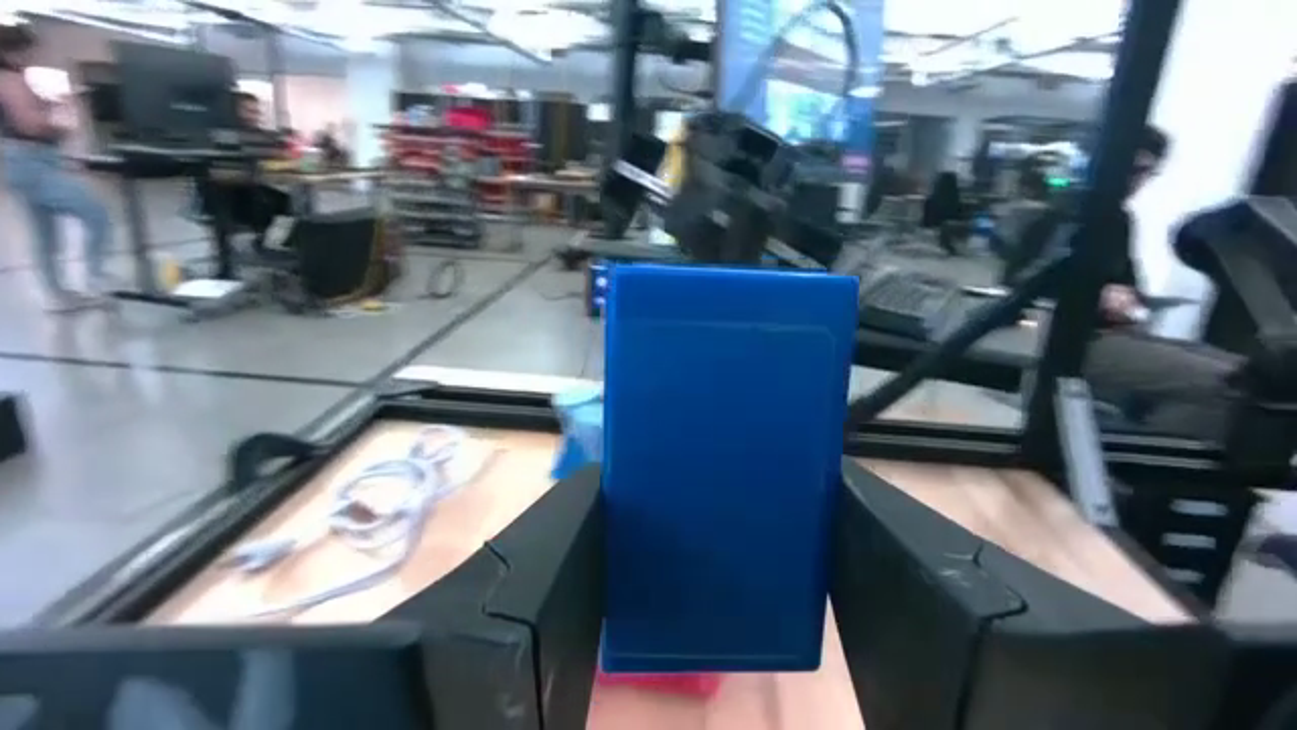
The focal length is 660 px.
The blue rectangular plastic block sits 90 mm from the camera.
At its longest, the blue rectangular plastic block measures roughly 57 mm.
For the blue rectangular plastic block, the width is 34 mm.
